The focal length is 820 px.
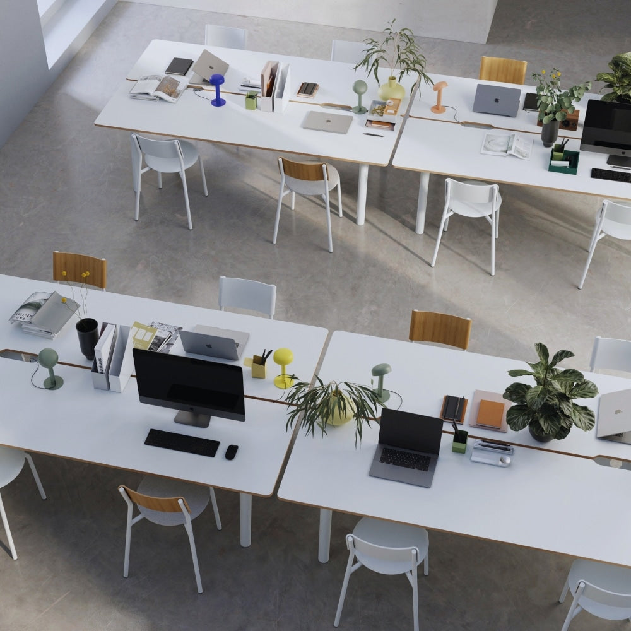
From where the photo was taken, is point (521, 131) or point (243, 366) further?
point (521, 131)

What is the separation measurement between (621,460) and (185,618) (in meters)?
2.44

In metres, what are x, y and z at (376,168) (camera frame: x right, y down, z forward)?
(0.55, -1.33, 7.43)

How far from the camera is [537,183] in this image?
6035 mm

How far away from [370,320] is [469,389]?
63.6 inches

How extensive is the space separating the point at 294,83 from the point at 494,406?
3708 mm

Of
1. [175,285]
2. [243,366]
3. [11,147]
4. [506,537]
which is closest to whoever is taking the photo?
[506,537]

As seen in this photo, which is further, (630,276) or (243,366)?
(630,276)

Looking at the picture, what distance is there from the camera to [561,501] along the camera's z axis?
404cm

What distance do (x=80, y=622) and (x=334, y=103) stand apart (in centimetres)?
438

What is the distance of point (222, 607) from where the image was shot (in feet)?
14.5

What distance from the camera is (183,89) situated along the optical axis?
270 inches

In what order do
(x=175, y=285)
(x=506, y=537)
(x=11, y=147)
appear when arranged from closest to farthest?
(x=506, y=537) < (x=175, y=285) < (x=11, y=147)

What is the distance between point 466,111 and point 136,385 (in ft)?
12.1

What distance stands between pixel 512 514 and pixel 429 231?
3.30 m

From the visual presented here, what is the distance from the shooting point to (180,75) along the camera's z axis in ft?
23.0

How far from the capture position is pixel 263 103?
6641 millimetres

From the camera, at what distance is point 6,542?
185 inches

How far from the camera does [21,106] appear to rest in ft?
25.8

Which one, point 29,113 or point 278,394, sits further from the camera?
point 29,113

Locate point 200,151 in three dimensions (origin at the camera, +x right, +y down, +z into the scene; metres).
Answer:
(-1.07, -1.52, 7.65)

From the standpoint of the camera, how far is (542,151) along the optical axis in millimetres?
6340

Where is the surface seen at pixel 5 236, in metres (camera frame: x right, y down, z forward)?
(-2.55, -0.64, 6.75)
